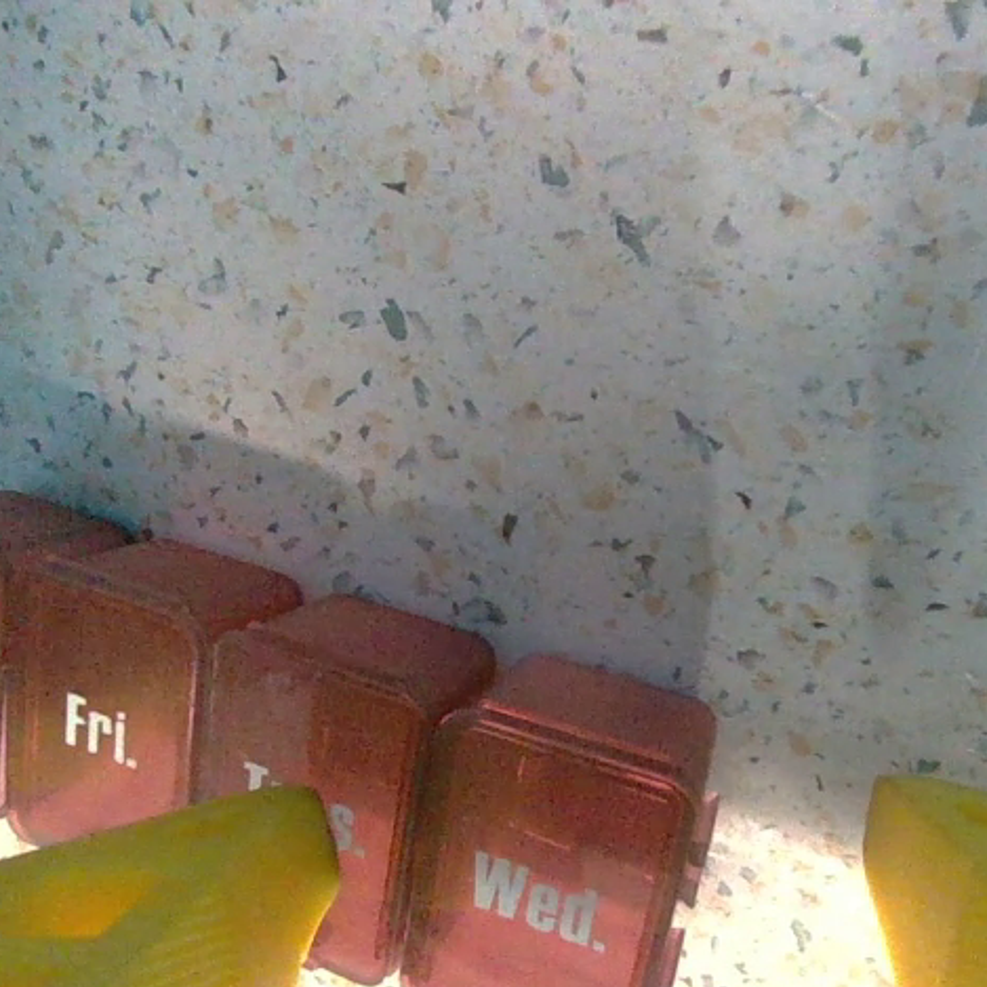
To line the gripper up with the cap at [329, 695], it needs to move 0.028 m left.
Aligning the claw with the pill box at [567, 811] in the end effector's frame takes 0.002 m left and 0.009 m up.
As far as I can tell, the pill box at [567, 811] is 0.083 m from the camera.
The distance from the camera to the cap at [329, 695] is 0.089 m.
